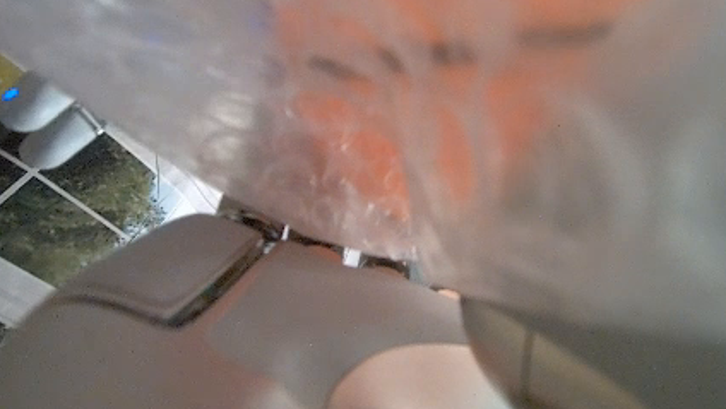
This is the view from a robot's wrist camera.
Along the viewing direction, how far away is the spot at <81, 209>?
About 45.3 cm.
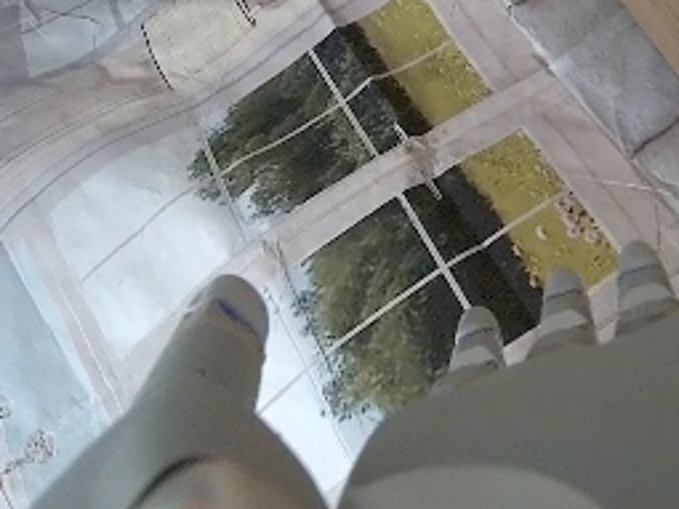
Along the viewing direction, how far away is the spot at <427, 107>?
About 53.6 cm.
